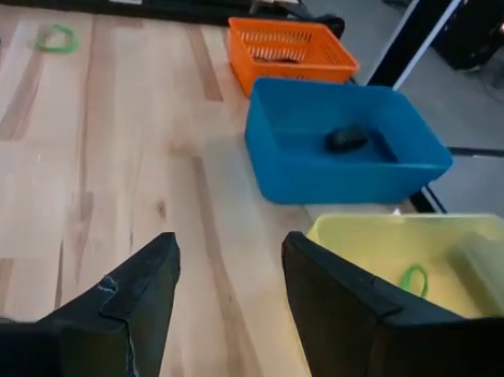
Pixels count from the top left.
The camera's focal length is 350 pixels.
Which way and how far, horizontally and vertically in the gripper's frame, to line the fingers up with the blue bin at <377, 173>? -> right 14.8 cm; down 4.2 cm
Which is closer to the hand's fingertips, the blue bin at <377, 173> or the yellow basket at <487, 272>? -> blue bin
